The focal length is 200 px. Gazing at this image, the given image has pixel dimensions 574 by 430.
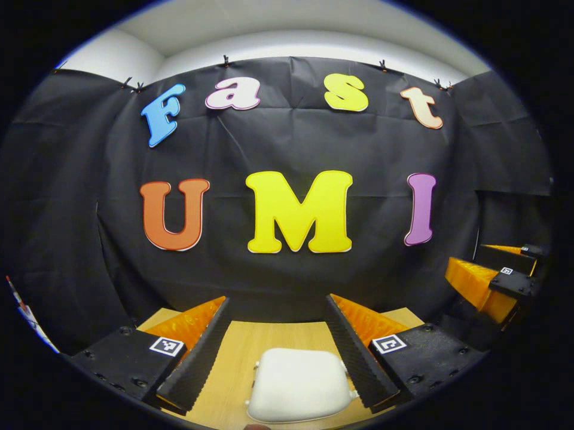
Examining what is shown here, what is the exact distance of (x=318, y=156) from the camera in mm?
585

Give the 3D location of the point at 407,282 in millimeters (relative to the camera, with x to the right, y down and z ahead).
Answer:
(490, 305, 610)

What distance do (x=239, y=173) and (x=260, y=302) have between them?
1.665 feet

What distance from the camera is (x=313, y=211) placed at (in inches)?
22.97

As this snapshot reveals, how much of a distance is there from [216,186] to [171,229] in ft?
0.82

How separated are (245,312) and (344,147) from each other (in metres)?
0.75

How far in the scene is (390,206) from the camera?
597 millimetres

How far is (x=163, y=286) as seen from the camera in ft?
1.96

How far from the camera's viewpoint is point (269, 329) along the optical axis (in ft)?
1.91

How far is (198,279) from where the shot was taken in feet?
1.95

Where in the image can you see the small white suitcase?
[298, 384]

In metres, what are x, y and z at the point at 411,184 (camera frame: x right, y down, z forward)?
(0.466, -0.132, 0.594)

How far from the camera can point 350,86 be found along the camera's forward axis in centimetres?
57.3

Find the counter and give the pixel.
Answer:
(234, 358)

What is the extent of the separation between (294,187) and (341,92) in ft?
1.60

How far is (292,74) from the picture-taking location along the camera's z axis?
1.841ft
